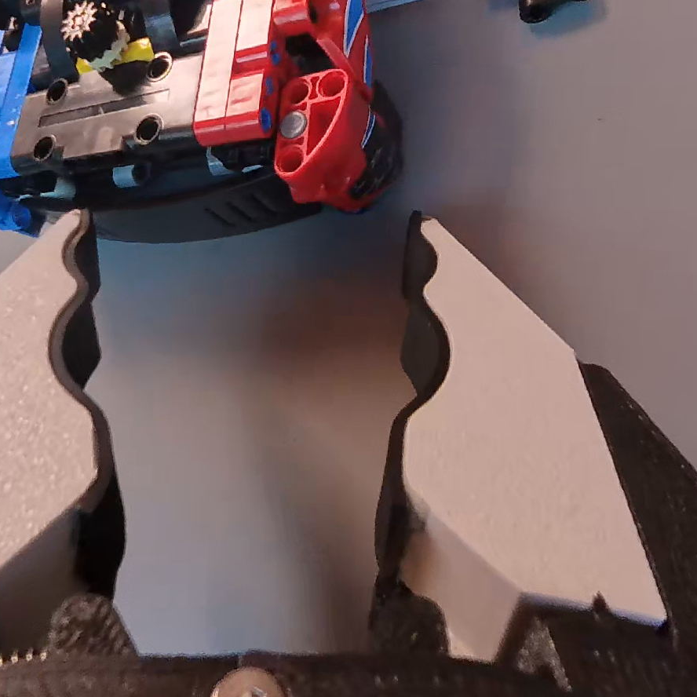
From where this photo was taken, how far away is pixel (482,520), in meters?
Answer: about 0.075 m
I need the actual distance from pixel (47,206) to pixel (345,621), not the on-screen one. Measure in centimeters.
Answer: about 12.2 cm
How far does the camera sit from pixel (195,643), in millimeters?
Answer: about 154 mm
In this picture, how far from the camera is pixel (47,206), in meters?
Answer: about 0.152 m
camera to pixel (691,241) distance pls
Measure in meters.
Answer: about 0.138 m
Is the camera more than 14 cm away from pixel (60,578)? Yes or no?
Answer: no
